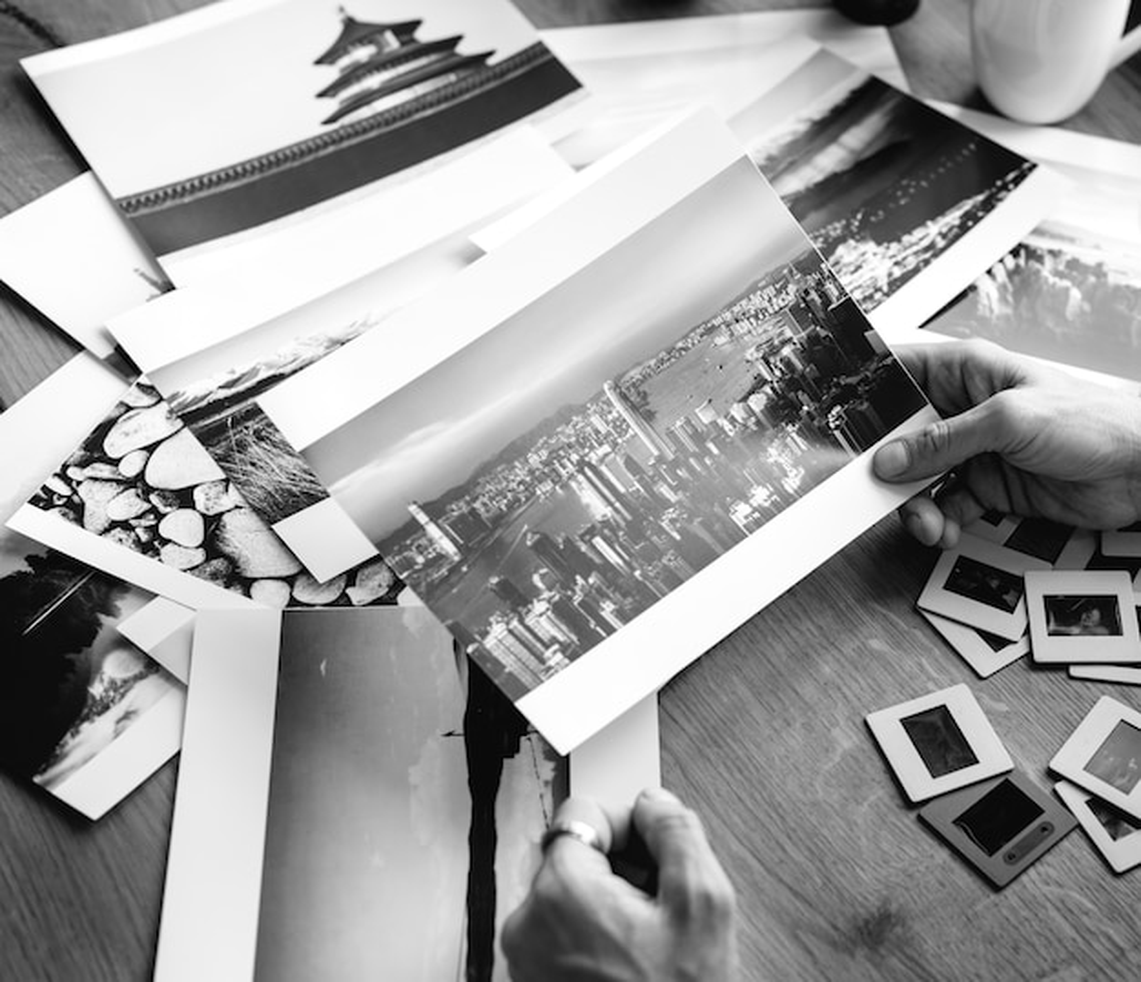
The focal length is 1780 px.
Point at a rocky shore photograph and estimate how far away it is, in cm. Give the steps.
Position in the image: (190, 511)
Endpoints: (77, 452), (394, 602)
Size in the image = sqrt((394 - 77)^2 + (602 - 452)^2) = 351 px
Real size ≈ 15.5 cm
Distance from the camera = focal length * real size / size in the image = 1780 * 15.5 / 351 = 78.6 cm
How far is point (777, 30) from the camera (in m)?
0.972
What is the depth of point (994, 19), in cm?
89.7
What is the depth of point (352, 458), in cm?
75.2
